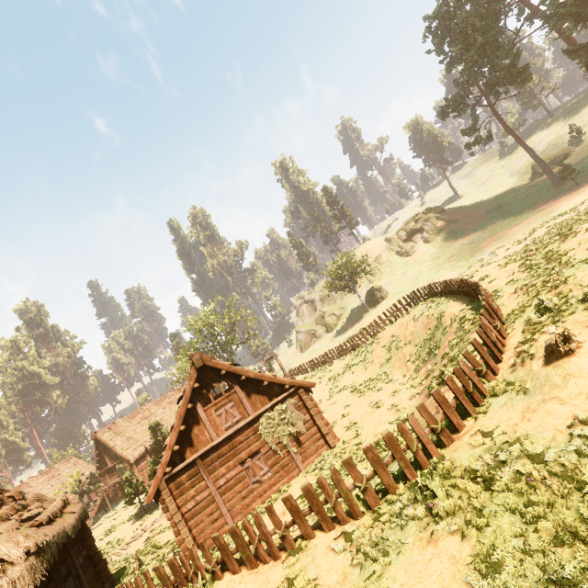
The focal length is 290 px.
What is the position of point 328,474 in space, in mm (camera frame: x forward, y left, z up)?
(13031, -1527, -8002)

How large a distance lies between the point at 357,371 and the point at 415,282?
2272 centimetres

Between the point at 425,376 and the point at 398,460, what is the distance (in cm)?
984

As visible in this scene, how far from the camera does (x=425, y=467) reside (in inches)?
295

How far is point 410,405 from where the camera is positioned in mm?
14789

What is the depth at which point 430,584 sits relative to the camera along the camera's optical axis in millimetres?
4715

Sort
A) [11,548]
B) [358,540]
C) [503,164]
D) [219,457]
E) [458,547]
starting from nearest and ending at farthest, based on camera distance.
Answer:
[458,547], [358,540], [11,548], [219,457], [503,164]

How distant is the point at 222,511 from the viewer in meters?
13.6

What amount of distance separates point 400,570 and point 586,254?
1264 cm

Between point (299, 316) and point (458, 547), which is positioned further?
point (299, 316)

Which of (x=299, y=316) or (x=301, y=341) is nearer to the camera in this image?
(x=301, y=341)

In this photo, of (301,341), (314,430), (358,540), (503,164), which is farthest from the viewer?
(503,164)

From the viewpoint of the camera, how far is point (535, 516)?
4.68 metres

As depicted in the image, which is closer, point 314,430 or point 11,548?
point 11,548

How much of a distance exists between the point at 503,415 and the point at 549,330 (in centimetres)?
243

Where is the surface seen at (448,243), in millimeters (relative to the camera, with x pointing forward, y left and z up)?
(48688, -25637, 8444)

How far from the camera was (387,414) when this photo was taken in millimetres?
15375

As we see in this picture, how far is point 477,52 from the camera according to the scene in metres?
39.4

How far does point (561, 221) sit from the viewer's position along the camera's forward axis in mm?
25391

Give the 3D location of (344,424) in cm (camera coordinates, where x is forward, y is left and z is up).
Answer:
(1742, -302, -776)

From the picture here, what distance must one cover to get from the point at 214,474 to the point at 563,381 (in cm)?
1401

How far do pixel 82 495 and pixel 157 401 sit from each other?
461 inches

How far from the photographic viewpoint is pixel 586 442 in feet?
17.4
